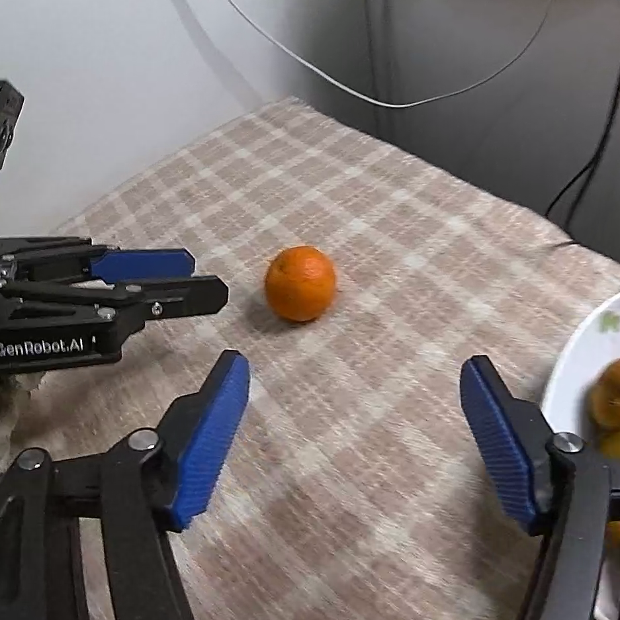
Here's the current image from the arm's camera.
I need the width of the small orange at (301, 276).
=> It's about 3.6 cm across.
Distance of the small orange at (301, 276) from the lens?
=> Approximately 20.2 cm.
